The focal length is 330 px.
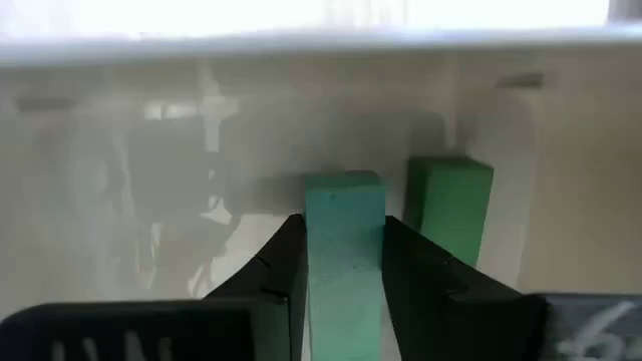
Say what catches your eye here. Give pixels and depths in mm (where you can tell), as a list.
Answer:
- green block [344, 241]: 99 mm
- clear bin [150, 181]

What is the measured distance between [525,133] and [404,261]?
8.7 cm

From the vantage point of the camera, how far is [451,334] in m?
0.060

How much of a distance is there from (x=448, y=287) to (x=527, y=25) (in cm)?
10.7

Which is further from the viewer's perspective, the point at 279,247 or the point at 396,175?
the point at 396,175

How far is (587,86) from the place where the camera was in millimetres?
128

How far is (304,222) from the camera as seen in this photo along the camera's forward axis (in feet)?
0.327

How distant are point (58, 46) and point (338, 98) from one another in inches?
3.57

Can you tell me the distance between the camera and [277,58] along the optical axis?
0.362 ft

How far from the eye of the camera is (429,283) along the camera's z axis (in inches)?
2.67

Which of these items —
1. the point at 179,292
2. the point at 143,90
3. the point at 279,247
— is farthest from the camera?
the point at 179,292

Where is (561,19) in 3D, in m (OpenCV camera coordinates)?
(0.089, -0.058, 0.119)

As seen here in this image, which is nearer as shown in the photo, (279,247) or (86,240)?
(279,247)

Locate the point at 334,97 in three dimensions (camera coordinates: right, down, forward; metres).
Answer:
(0.005, -0.028, 0.116)

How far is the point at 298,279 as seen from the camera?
0.237ft

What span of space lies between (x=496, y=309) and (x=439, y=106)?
0.290 ft

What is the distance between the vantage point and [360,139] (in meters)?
0.120

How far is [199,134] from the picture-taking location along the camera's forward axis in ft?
0.372
